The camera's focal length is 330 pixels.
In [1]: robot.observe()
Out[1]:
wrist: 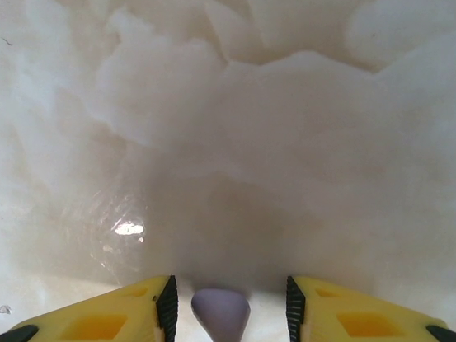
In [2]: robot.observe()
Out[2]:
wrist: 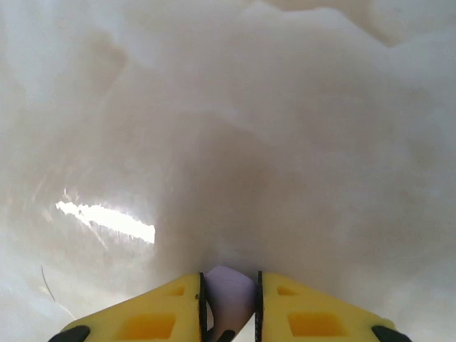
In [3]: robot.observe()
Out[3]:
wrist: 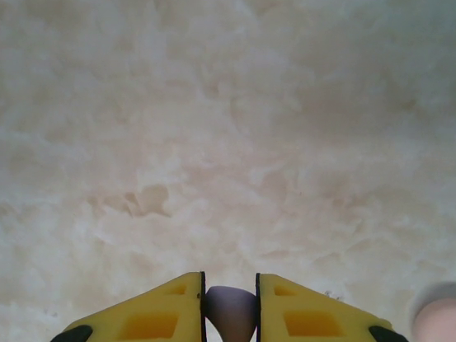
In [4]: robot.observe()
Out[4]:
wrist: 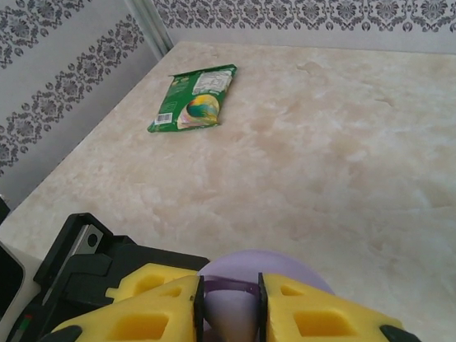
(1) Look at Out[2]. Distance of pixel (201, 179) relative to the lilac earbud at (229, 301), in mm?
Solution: 34 mm
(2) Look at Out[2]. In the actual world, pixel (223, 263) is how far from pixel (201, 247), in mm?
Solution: 8 mm
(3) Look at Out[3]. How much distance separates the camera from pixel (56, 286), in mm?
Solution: 282 mm
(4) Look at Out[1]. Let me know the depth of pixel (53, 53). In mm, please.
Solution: 81 mm
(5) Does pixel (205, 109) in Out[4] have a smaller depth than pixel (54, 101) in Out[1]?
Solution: Nope
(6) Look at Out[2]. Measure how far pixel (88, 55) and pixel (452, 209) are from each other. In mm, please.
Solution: 102 mm
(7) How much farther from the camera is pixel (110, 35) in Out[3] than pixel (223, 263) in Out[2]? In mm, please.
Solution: 212 mm
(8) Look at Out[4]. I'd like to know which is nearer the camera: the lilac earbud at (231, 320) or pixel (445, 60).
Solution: The lilac earbud at (231, 320)
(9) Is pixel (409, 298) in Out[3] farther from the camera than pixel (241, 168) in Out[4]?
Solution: Nope
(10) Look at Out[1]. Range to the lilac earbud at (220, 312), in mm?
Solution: 90 mm
